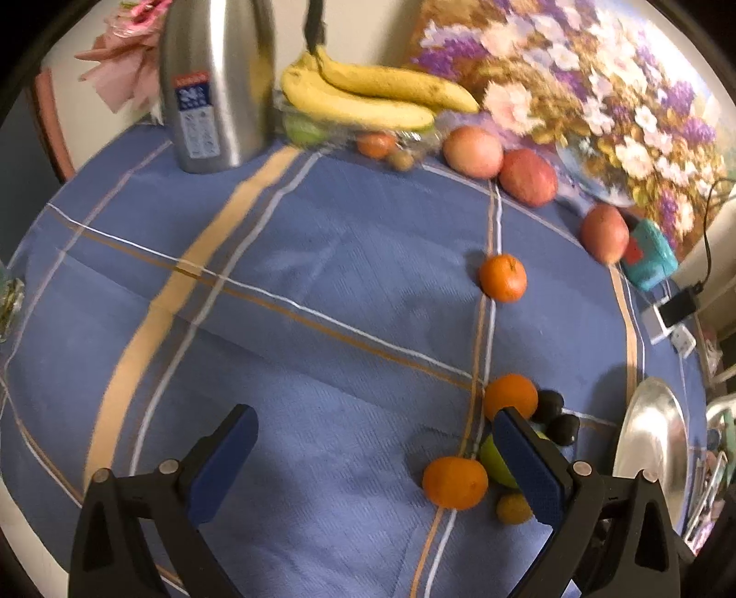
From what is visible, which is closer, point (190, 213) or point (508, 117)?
point (190, 213)

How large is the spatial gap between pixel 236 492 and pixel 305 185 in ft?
0.817

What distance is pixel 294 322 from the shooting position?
0.578 ft

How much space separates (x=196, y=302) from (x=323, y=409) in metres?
0.114

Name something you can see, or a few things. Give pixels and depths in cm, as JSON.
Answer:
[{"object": "smooth orange", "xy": [455, 482], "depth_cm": 12.3}, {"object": "curved bananas", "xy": [368, 92], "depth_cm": 22.8}]

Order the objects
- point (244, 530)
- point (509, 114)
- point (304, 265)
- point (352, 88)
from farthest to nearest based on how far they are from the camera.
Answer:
point (509, 114) → point (352, 88) → point (304, 265) → point (244, 530)

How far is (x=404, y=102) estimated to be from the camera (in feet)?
0.742

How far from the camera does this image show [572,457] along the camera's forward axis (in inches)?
6.45

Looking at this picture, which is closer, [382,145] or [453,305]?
[453,305]

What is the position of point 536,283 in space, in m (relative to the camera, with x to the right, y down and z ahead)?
(0.154, -0.038, 0.231)

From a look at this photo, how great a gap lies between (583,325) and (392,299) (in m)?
0.195

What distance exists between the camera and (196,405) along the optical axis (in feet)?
0.464

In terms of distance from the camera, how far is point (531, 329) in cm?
20.7

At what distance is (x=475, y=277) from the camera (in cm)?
21.8

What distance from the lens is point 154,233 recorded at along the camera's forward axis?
0.610 feet

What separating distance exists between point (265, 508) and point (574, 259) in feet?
1.222

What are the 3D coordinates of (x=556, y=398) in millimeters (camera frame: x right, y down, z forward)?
(129, 52, 162)

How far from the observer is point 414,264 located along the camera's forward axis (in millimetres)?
212
